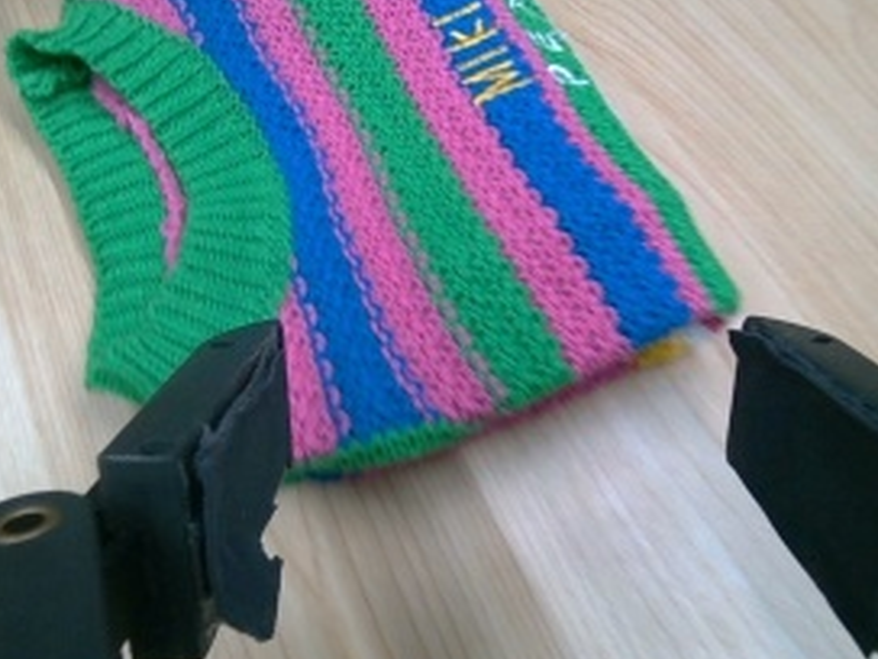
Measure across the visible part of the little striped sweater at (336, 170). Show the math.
True size ≈ 12.4 cm
Edge pixels: (97, 271), (580, 68)
Apparent size = sqrt((580 - 97)^2 + (271 - 68)^2) = 524 px
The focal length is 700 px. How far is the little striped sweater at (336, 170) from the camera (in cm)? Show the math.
Depth = focal length * true size / apparent size = 700 * 12.4 / 524 = 16.6 cm
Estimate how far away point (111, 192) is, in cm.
16.4
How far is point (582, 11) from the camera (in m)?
0.226
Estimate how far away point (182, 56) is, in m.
0.175
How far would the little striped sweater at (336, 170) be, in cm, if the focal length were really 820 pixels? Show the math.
Depth = focal length * true size / apparent size = 820 * 12.4 / 524 = 19.4 cm
